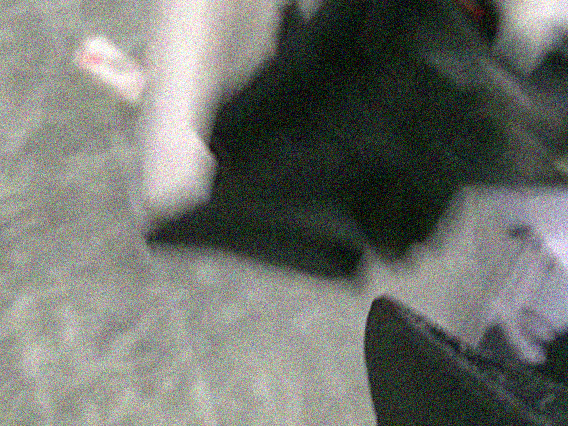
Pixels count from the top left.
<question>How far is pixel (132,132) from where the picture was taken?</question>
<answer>About 0.467 m.</answer>
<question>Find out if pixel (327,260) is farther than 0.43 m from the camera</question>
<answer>No</answer>
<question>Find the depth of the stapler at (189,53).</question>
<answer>The stapler at (189,53) sits about 0.185 m away.</answer>
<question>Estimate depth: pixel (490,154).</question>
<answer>That's 0.209 m.</answer>
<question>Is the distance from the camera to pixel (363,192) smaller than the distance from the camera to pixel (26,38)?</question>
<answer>Yes</answer>
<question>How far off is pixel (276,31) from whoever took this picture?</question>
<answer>It's roughly 0.644 m from the lens.</answer>
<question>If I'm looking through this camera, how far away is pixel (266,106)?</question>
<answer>Looks like 0.236 m.</answer>
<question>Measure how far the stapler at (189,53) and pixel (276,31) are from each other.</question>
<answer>About 0.478 m apart.</answer>
